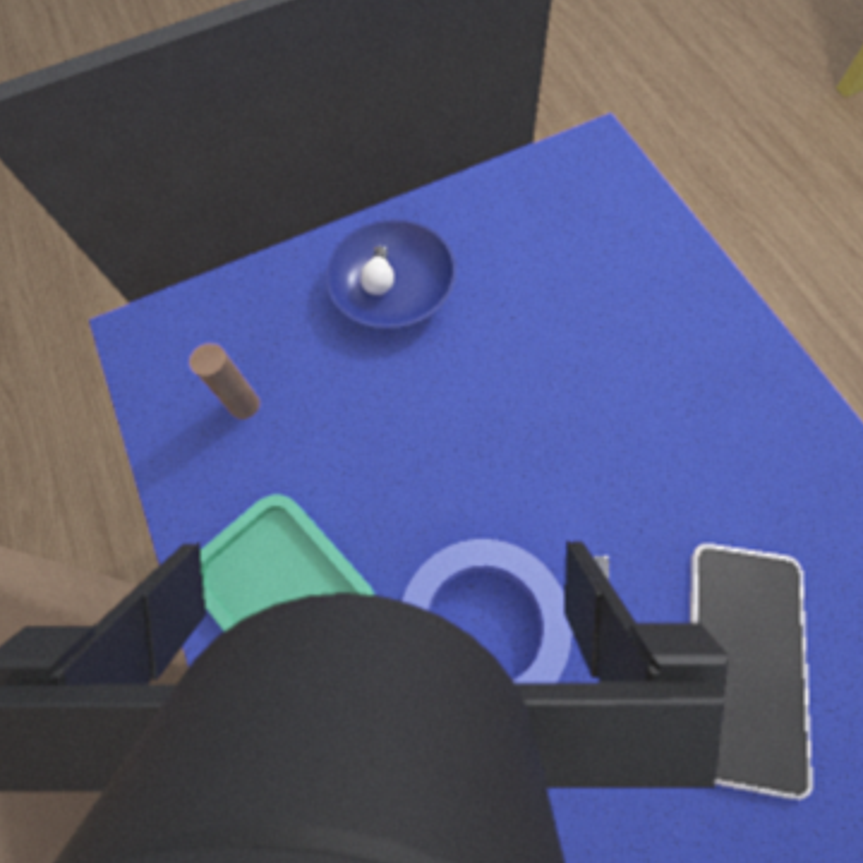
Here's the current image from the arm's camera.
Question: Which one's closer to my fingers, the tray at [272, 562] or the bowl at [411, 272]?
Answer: tray

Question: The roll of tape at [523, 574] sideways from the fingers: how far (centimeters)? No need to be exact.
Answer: 7 right

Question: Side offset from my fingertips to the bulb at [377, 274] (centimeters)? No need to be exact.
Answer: 3 left

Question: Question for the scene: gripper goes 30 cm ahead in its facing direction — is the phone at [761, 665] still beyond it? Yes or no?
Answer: No.

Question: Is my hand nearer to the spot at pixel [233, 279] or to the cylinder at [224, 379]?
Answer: cylinder at [224, 379]

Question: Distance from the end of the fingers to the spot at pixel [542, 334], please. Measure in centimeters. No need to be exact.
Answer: 36

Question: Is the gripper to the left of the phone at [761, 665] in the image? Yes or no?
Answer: Yes.

